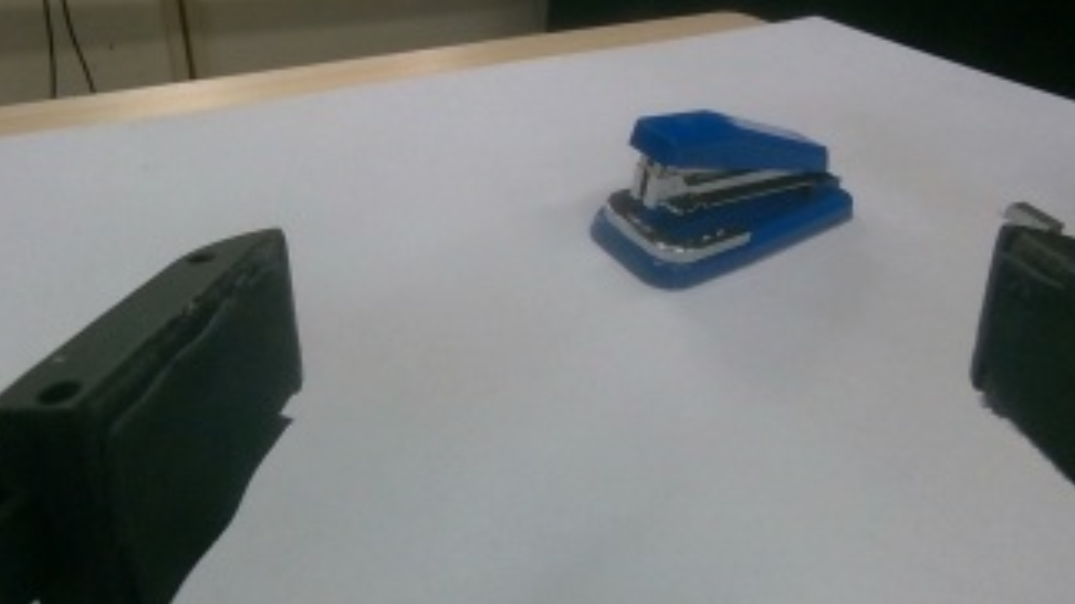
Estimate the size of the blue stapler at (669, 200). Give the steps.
Physical size ≈ 11.2 cm
Endpoints: (592, 234), (811, 140)
Apparent size = sqrt((811 - 592)^2 + (234 - 140)^2) = 238 px
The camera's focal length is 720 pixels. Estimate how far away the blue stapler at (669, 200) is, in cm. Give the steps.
Depth = focal length * physical size / apparent size = 720 * 11.2 / 238 = 33.9 cm
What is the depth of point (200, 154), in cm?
35.1
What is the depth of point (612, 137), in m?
0.414
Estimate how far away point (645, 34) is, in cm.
66.0
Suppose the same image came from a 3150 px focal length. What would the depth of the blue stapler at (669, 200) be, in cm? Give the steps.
Depth = focal length * physical size / apparent size = 3150 * 11.2 / 238 = 148.2 cm
